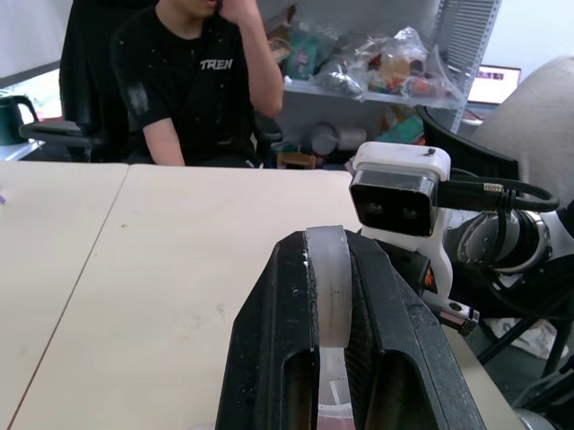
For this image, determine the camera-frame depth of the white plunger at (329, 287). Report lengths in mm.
Depth: 78 mm.
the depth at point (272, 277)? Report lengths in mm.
Looks like 76 mm.
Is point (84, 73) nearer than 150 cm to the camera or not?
Yes
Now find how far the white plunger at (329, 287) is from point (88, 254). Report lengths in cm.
About 37.6 cm apart.
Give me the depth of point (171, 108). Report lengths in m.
0.868 m, roughly.
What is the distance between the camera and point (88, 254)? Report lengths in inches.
Its depth is about 14.9 in.
